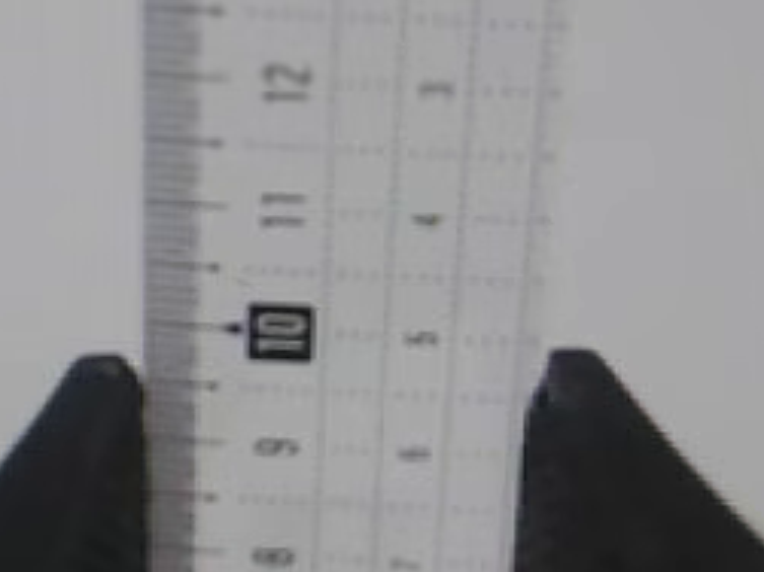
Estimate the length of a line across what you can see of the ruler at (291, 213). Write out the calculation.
Real span ≈ 2.9 cm
Edge pixels: (148, 210), (547, 221)
Span in the image = √((547 - 148)² + (221 - 210)²) = 399 px
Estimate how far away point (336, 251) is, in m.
0.107
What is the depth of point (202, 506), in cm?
11.7
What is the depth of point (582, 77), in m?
0.645
